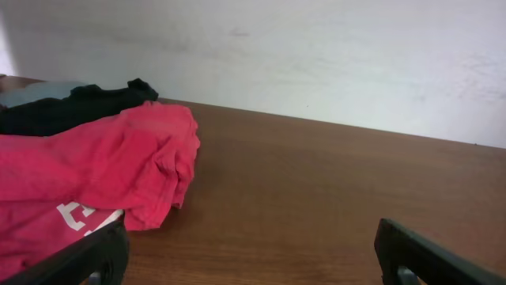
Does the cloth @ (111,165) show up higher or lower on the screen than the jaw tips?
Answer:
Higher.
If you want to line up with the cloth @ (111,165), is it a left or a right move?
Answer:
Left.
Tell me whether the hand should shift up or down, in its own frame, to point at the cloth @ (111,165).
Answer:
Down.
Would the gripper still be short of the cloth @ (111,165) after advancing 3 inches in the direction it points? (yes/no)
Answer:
Yes.
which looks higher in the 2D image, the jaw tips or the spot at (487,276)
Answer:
The jaw tips.
